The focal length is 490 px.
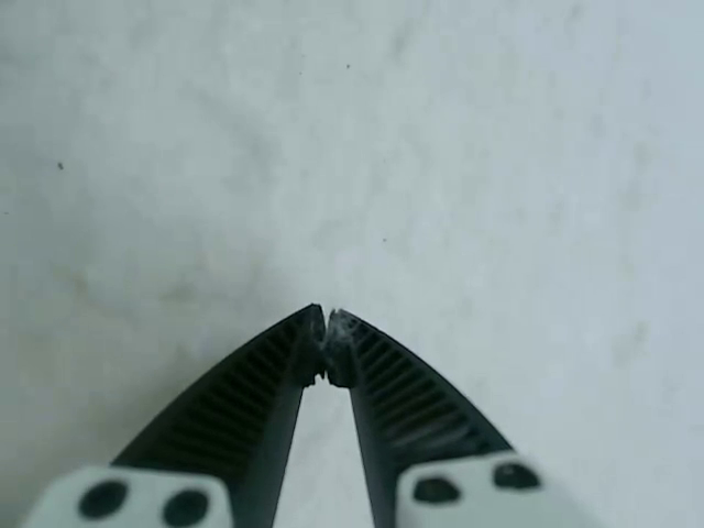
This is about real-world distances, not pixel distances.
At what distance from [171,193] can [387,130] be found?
0.072 metres

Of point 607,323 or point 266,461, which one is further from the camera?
point 607,323

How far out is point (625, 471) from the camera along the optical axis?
16.7 centimetres

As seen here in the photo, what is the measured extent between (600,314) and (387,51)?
0.117 m

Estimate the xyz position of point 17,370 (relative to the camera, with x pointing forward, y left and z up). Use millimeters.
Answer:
(134, 93, -29)

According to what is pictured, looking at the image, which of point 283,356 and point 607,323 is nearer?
point 283,356

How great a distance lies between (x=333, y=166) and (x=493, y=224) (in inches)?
2.28

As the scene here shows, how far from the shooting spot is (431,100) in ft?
0.563

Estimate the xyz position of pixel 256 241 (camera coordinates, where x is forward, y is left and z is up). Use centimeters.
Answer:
(15.2, 3.2, 0.7)

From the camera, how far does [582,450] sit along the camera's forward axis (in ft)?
0.543

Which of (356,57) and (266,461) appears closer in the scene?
(266,461)

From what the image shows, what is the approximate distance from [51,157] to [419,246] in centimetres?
11.2

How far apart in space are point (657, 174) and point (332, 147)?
0.404ft

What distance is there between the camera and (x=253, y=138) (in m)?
0.155

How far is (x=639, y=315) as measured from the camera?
0.583 feet

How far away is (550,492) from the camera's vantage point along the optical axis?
7.7cm

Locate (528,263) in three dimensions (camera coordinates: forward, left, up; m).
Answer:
(0.171, -0.057, 0.000)

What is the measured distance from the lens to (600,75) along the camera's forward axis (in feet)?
0.620

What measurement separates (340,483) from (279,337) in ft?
0.179

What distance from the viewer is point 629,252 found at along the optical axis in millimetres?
181

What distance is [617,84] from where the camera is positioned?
0.622 ft
